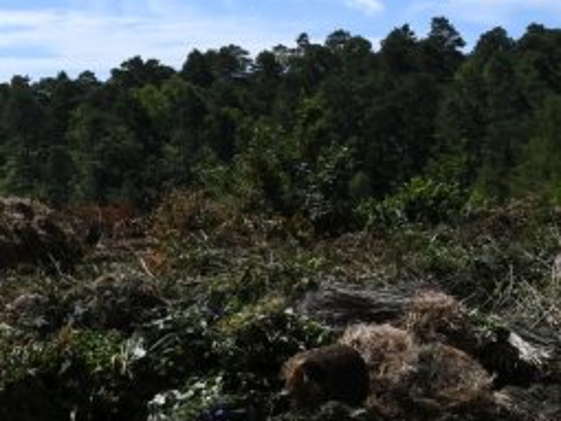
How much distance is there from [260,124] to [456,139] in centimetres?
5050

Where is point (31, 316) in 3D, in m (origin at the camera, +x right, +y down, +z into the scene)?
(-1.89, 0.81, 11.42)

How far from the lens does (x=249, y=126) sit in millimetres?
27665

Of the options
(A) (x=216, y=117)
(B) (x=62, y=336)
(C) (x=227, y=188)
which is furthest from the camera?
(A) (x=216, y=117)

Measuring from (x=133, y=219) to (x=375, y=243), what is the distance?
192 inches

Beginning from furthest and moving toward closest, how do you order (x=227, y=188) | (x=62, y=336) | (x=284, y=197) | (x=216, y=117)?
(x=216, y=117), (x=227, y=188), (x=284, y=197), (x=62, y=336)

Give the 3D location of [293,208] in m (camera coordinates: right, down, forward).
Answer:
(0.16, -0.03, 21.10)

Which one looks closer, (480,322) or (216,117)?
(480,322)

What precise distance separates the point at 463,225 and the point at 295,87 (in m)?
64.1

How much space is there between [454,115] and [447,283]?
6482 cm

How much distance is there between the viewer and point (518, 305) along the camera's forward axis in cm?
1250

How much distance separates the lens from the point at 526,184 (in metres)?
66.3

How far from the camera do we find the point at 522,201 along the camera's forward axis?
57.6ft

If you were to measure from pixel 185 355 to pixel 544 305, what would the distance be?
11.8 ft

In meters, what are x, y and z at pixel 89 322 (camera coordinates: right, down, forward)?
(-1.38, 0.81, 10.90)

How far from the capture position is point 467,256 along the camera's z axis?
13458mm

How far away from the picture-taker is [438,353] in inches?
395

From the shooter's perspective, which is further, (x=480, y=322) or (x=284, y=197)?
(x=284, y=197)

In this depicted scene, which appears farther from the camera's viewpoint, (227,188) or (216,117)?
(216,117)

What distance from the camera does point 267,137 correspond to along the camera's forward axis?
2488 centimetres

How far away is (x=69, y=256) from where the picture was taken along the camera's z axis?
1710 centimetres

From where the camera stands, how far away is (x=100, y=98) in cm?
7846

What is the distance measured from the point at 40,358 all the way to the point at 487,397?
2.89 m
